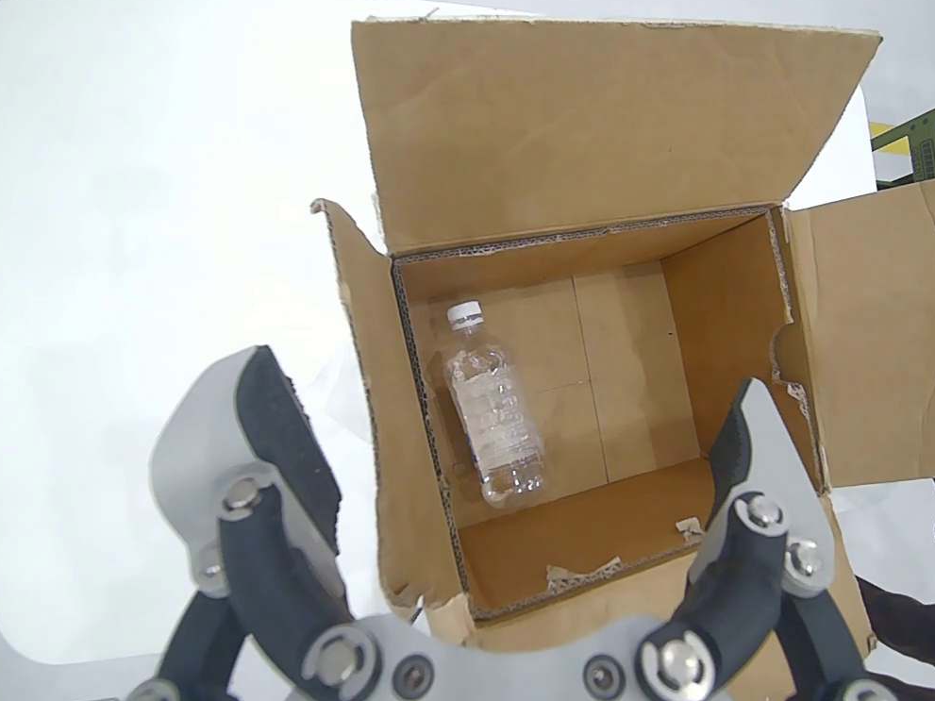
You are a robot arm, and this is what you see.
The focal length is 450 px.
Prompt: Compute the real length of the bottle. (in meters) Roughly is fine. Number only.
Response: 0.19

Prompt: For my lab report, what is the width of the bottle? (in meters) Roughly is fine. Number only.
Response: 0.06

